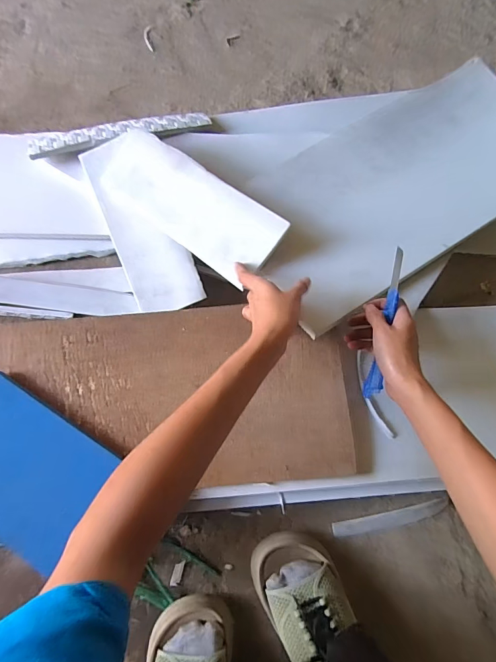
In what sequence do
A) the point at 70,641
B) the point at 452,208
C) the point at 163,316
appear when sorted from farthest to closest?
the point at 452,208
the point at 163,316
the point at 70,641

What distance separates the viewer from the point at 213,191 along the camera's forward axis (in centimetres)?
50.7

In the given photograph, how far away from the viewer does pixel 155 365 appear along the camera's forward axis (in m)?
0.48

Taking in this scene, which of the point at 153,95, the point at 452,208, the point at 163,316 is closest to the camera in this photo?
the point at 163,316

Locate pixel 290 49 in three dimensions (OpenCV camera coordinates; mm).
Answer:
(79, -520, 681)

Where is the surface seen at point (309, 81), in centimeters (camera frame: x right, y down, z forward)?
(11.1, -44.9, 66.3)

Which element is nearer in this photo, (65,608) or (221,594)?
(65,608)

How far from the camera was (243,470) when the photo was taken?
17.84 inches

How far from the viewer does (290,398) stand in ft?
1.53

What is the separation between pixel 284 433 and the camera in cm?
45.8

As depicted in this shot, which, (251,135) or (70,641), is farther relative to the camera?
(251,135)

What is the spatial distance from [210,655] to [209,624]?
0.03 meters

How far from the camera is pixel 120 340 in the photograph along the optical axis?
0.48 m

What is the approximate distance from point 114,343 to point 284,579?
370 millimetres

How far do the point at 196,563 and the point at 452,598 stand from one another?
350 millimetres

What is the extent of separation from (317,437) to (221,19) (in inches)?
30.35

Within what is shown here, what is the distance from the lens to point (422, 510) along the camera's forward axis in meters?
0.52

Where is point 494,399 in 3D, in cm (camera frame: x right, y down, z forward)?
(33.2, 9.2, 49.7)

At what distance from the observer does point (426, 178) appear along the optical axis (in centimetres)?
56.4

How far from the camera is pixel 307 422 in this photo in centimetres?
46.0

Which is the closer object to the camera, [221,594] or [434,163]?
[221,594]

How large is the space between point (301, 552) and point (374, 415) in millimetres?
204

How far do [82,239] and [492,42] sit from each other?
827 mm
